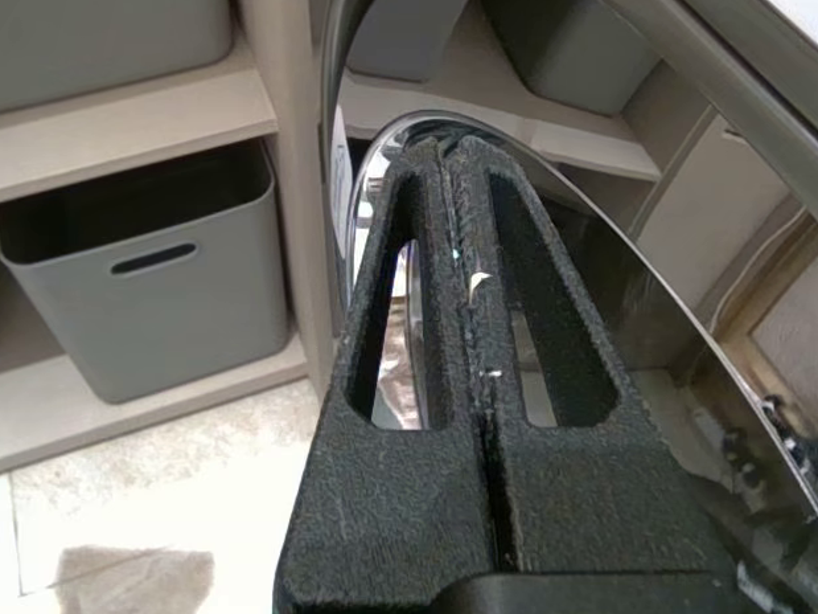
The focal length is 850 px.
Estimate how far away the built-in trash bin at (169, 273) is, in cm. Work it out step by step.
Physical size ≈ 24.1 cm
Edge pixels: (37, 308), (279, 246)
Apparent size = √((279 − 37)² + (308 − 246)²) = 250 px
Distance from the camera = focal length × physical size / apparent size = 850 × 24.1 / 250 = 81.9 cm
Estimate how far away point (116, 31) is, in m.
0.697
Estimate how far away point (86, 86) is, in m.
0.730
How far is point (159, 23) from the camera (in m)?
0.706
